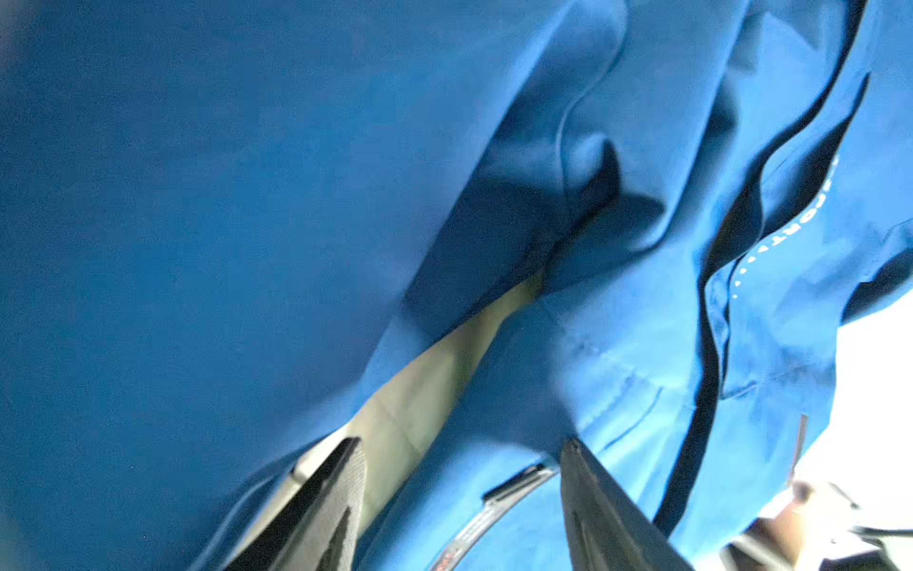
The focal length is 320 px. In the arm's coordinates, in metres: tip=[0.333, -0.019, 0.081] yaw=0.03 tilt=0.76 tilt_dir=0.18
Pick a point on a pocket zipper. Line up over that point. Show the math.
Pocket zipper: pixel (499, 500)
Going straight down, the gripper lands at: (384, 384)
Gap right in the picture: about 0.012 m
Gap up in the picture: about -0.023 m
Picture right, in the arm's axes = (cos(yaw), sin(yaw)) = (cos(0.03), sin(0.03)) = (1.000, 0.030)
Picture up, in the arm's axes = (-sin(yaw), cos(yaw)) = (-0.030, 1.000)
Move = gap right * picture right + gap up * picture up = 0.012 * (1.000, 0.030) + (-0.023) * (-0.030, 1.000) = (0.013, -0.023) m
Target = tip + move = (0.333, -0.019) + (0.013, -0.023) = (0.346, -0.042) m
Length of the move = sqrt(0.013^2 + (-0.023)^2) = 0.026 m
Lined up already (within 0.02 m)? 0.026 >= 0.02, so no
